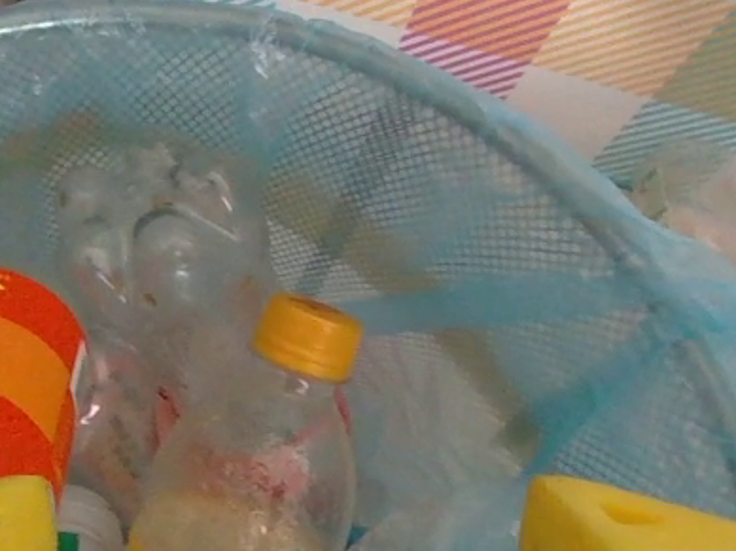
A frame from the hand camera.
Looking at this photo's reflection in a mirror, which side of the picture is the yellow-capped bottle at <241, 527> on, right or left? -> right
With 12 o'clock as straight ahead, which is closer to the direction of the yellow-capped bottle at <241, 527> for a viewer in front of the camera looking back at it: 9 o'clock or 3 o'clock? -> 3 o'clock
